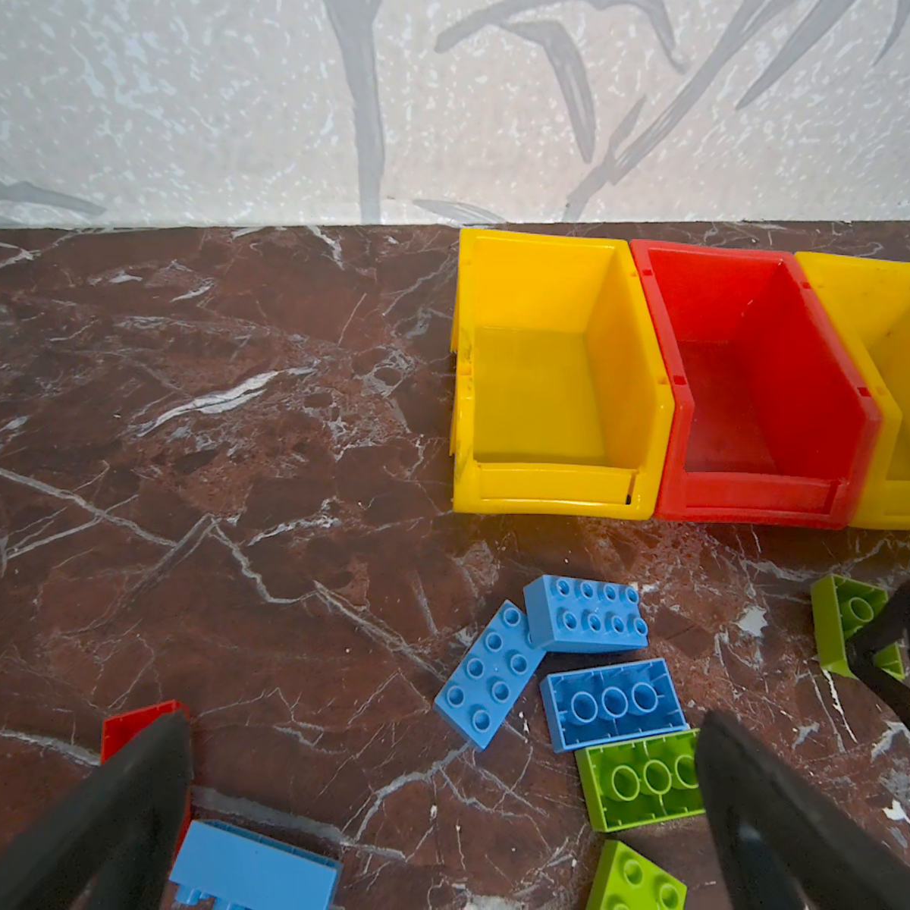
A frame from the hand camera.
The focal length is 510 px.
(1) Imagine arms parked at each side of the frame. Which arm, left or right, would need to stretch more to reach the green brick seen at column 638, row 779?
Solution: Left
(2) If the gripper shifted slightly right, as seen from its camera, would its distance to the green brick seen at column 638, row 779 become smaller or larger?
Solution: Smaller
